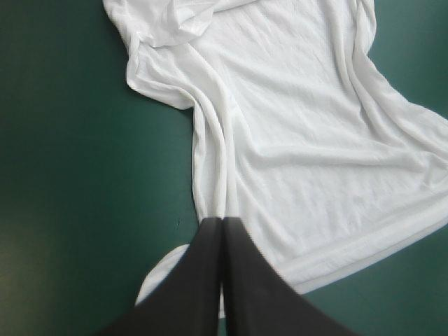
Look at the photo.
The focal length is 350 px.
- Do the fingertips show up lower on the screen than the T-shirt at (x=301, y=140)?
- Yes
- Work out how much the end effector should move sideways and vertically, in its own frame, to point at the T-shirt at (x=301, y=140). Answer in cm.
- Right 9.1 cm, down 5.5 cm
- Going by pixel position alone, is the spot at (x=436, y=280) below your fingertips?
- Yes
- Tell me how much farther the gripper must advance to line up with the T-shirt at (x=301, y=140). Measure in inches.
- 10.4 in
